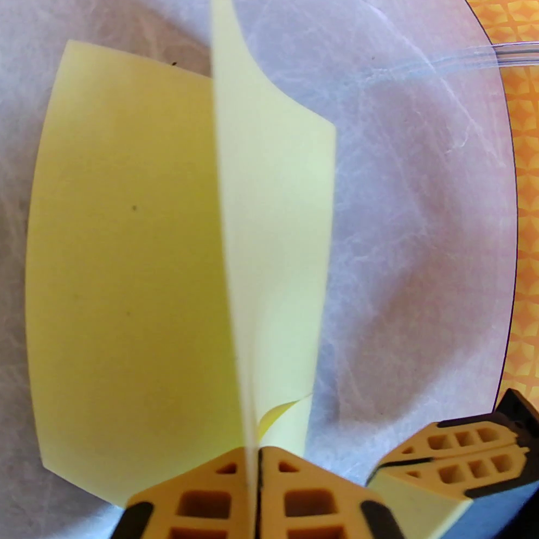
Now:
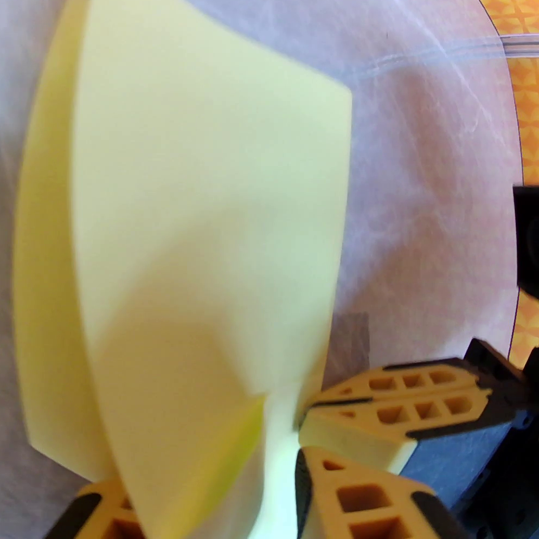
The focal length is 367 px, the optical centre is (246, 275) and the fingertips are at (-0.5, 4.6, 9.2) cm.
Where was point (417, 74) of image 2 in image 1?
[403, 94]
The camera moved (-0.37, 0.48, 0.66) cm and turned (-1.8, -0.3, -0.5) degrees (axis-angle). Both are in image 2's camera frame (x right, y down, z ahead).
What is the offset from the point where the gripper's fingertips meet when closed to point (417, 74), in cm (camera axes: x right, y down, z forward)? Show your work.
Match in image 1: (403, 94)
Lens distortion: small
With the camera's turn undone = (403, 94) rotated by (1.8, 0.3, 0.5) degrees = (410, 80)
Shift in x = 410 - 417 = -7 px, too small to triangulate
Depth: about 15.5 cm
Right of the camera: about 9.1 cm
Down from the camera: about -10.7 cm
Offset = (right, down, depth) - fingertips = (9.1, -10.7, 15.5) - (-0.5, 4.6, 9.2) = (9.6, -15.3, 6.3) cm
If I closed now, would that point be between the fingertips? no
